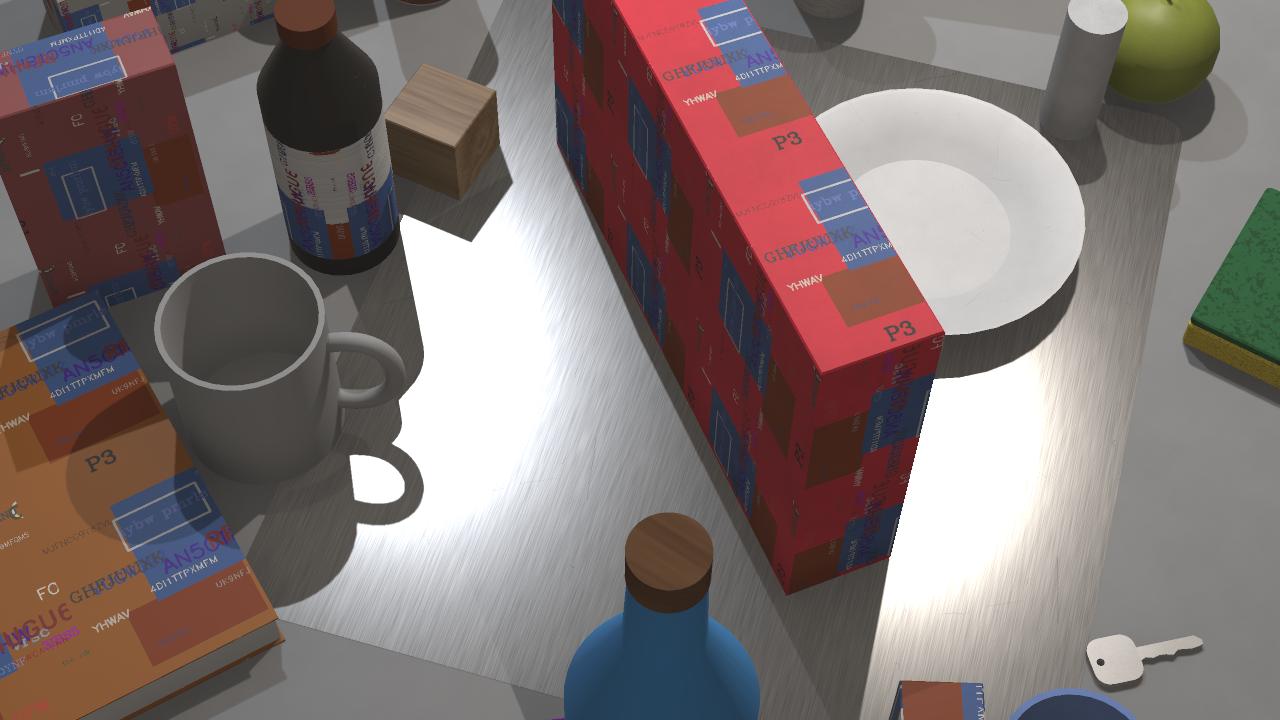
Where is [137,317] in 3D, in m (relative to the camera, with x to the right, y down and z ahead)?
(-0.276, -0.023, 1.090)

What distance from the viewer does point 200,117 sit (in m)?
1.171

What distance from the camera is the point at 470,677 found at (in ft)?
3.187

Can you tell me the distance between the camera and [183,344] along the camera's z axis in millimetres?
1020

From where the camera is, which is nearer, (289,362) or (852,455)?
(852,455)

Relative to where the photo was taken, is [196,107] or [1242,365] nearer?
[1242,365]

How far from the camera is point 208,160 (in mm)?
1153

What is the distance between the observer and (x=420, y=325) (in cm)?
108.9

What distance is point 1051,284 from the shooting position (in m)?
1.082

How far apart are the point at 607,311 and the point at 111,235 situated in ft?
0.881

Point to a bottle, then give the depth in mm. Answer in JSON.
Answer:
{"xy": [328, 142], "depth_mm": 1014}

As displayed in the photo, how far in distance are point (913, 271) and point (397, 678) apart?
36.7cm

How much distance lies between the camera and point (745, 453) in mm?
984

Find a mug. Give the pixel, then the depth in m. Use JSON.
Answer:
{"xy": [254, 342], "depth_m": 1.063}

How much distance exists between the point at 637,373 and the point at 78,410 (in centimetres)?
29.4

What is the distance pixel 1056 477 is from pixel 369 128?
15.82 inches

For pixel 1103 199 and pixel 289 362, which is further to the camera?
pixel 1103 199

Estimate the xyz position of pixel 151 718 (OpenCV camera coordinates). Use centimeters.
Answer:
(-23.6, 17.3, 95.7)

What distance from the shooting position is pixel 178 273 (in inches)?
43.11
